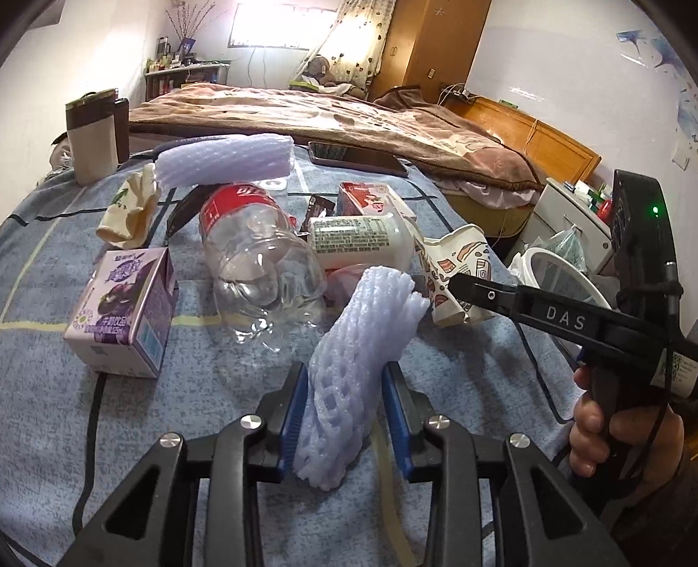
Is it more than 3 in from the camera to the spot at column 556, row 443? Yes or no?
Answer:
Yes
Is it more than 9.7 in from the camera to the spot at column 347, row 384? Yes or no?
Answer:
No
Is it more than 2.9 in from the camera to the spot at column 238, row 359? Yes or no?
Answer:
Yes
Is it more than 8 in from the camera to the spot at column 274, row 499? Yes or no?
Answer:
No
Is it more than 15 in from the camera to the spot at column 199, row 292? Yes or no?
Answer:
No
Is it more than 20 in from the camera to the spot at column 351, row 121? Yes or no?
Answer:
Yes
